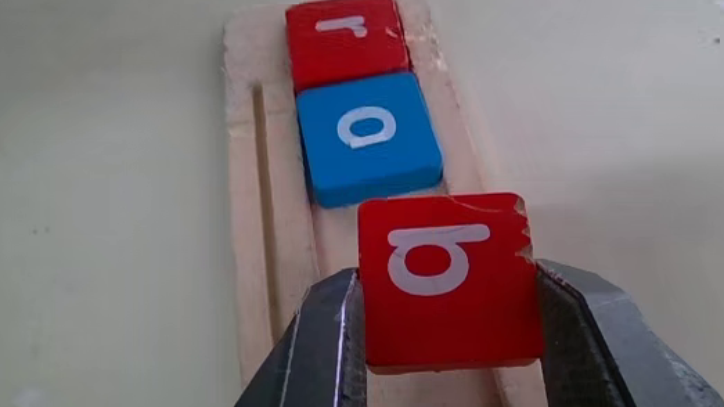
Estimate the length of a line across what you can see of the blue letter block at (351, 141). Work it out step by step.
Real span ≈ 3.2 cm
Edges: (306, 151), (431, 126)
Span in pixels = √((431 − 306)² + (151 − 126)²) = 127 px
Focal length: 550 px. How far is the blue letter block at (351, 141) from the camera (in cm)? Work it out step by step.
Distance = focal length × real span ÷ span in pixels = 550 × 3.2 ÷ 127 = 13.9 cm
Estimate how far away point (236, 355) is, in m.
0.12
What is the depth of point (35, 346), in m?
0.12
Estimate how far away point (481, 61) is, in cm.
16.0
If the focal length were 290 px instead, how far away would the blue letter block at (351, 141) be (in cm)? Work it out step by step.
Distance = focal length × real span ÷ span in pixels = 290 × 3.2 ÷ 127 = 7.3 cm
